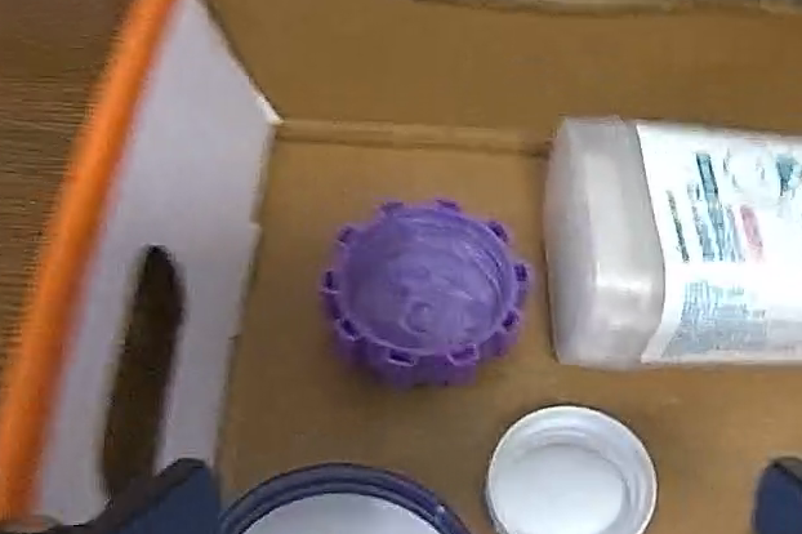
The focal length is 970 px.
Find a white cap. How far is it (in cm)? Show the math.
Position in the image: (571, 507)
Edges: (484, 490), (656, 490)
Size in the image = 656 - 484 = 172 px
True size ≈ 4.2 cm
Distance = focal length * true size / size in the image = 970 * 4.2 / 172 = 23.7 cm
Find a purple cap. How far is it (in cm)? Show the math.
Position in the image: (427, 292)
Edges: (321, 299), (530, 287)
Size in the image = sqrt((530 - 321)^2 + (299 - 287)^2) = 209 px
True size ≈ 5.4 cm
Distance = focal length * true size / size in the image = 970 * 5.4 / 209 = 25.1 cm
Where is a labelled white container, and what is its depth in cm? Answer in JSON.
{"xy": [704, 240], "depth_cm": 23.9}
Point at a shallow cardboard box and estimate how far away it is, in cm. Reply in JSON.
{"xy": [227, 111], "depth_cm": 26.7}
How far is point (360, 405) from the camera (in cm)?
24.9
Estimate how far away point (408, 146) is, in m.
0.302
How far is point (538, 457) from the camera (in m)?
0.229
